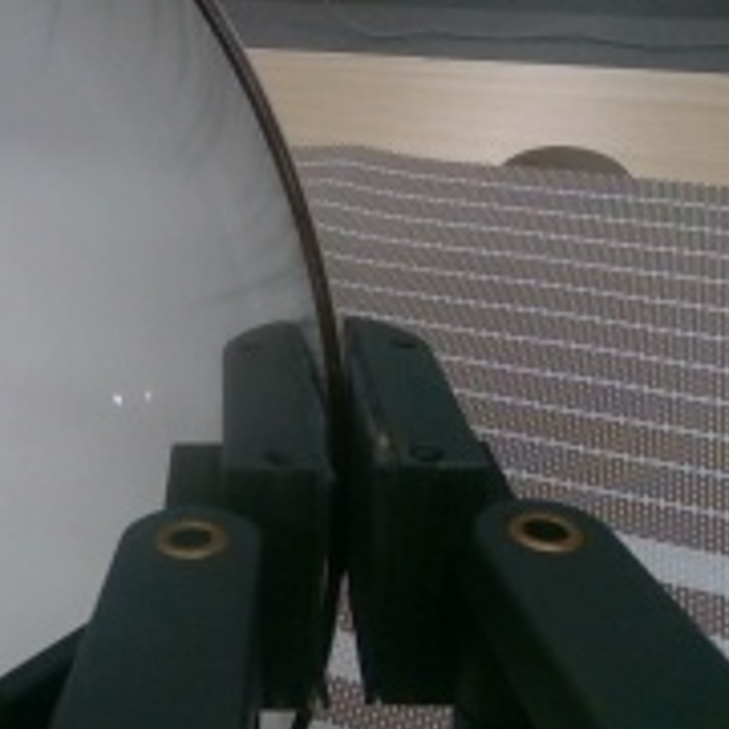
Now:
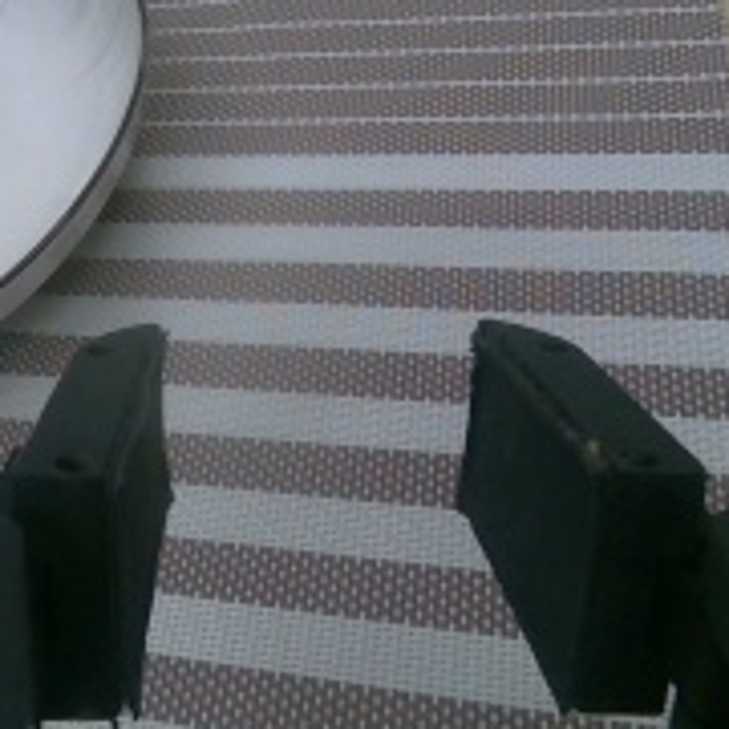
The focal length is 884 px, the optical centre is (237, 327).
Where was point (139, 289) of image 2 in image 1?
hidden
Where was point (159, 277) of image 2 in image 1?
hidden
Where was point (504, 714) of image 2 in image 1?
out of view
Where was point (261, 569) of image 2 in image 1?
out of view
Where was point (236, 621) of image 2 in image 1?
out of view
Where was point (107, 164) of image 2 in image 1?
hidden
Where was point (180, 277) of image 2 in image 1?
hidden
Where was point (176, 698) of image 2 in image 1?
out of view
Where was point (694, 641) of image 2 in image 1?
on the gripper
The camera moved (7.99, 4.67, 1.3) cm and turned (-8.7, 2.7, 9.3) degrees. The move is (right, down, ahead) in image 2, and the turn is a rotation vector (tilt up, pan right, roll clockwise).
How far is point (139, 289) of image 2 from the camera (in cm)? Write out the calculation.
Match in image 1: hidden, so can't triangulate
Depth by eye ≈ 21.3 cm
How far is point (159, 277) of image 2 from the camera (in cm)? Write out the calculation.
Match in image 1: hidden, so can't triangulate
Depth by eye ≈ 21.4 cm
